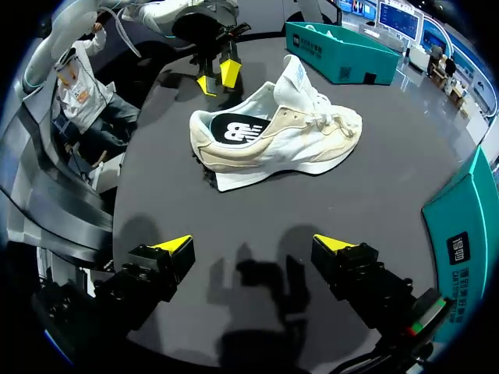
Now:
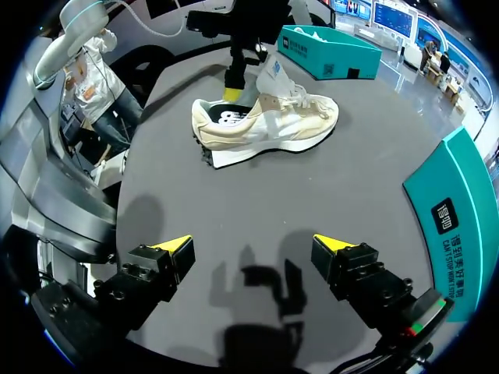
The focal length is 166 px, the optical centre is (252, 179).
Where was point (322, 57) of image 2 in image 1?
[338, 59]
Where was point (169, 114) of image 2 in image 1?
[167, 120]
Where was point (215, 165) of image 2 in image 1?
[220, 188]
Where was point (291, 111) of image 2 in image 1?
[314, 128]
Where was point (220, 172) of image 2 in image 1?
[226, 196]
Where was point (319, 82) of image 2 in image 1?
[334, 86]
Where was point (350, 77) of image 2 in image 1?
[366, 82]
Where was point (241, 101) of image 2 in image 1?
[251, 111]
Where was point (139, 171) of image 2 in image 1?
[134, 187]
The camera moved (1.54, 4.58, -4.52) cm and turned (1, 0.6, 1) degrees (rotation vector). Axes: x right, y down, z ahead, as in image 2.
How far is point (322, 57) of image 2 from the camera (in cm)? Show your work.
Match in image 1: (338, 59)
Lens distortion: too large to triangulate
Depth by eye ~ 36.3 cm
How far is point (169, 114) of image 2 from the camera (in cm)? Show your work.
Match in image 1: (167, 120)
Lens distortion: too large to triangulate
Depth by eye ~ 43.1 cm
